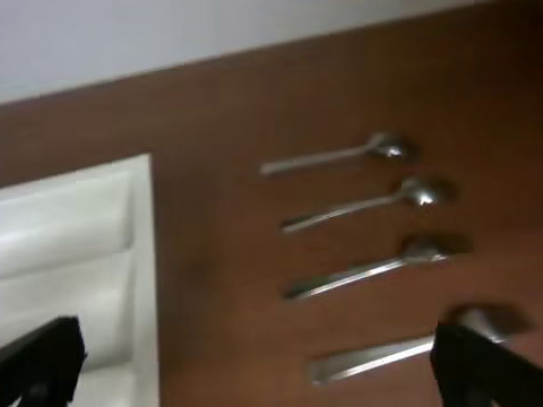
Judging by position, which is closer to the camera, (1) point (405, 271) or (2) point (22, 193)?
(1) point (405, 271)

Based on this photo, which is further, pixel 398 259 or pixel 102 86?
pixel 102 86

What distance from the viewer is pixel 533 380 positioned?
65 millimetres

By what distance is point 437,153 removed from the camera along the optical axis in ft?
1.381

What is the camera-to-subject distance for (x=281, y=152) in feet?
1.475

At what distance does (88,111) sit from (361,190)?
43.1cm

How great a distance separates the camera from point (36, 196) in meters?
0.371

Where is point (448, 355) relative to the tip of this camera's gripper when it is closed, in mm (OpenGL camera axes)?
(47, -2, 6)

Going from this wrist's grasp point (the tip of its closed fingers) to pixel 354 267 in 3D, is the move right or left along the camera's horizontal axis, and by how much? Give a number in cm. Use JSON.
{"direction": "right", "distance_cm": 8.0}

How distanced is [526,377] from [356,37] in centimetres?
62.9

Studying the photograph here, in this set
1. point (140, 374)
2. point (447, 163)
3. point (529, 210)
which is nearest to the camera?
point (140, 374)

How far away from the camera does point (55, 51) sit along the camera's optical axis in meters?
0.535

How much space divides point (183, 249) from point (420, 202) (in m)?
0.244

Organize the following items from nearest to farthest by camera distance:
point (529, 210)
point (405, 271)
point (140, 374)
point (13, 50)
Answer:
point (140, 374) → point (405, 271) → point (529, 210) → point (13, 50)

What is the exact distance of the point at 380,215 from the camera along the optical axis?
373 millimetres

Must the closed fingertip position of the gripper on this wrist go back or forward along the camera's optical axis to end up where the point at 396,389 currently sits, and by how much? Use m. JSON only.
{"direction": "forward", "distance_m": 0.176}

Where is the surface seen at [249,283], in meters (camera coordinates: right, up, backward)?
(-0.021, -0.073, -0.338)

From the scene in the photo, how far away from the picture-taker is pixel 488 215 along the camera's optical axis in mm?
360

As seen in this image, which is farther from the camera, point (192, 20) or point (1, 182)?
point (192, 20)

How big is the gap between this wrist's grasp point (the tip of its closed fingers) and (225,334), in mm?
230

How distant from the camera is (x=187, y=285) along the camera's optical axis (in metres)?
0.342

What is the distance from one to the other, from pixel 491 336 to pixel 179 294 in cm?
26.0

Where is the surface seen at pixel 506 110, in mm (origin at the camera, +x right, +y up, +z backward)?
(284, 113, -455)

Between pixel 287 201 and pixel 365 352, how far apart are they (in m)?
0.169

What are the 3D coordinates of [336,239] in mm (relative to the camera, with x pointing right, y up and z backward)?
(62, -35, -360)

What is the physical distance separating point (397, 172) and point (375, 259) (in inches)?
4.58

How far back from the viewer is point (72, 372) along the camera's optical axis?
89mm
